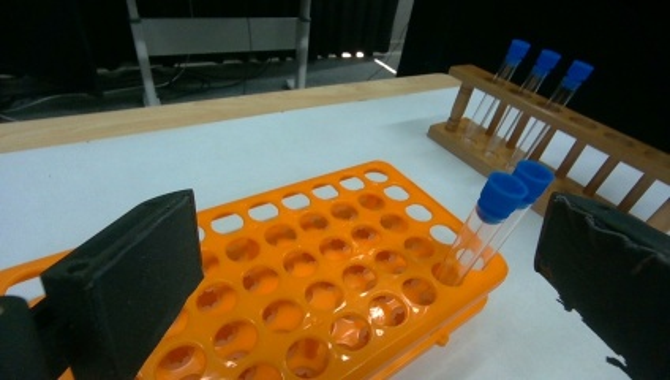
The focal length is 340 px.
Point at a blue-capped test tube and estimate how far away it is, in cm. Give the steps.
Position in the image: (503, 193)
Endpoints: (466, 221), (492, 239)
Span in the image = √((492 − 466)² + (239 − 221)²) = 32 px
Real span ≈ 1.4 cm
Distance from the camera = focal length × real span / span in the image = 340 × 1.4 / 32 = 14.9 cm
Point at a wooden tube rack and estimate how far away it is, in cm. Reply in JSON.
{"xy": [629, 152], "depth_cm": 25.6}
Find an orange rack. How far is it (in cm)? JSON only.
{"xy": [319, 303], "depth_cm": 16.9}
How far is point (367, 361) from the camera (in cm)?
14.6
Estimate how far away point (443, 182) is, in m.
0.344
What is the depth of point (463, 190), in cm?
33.8
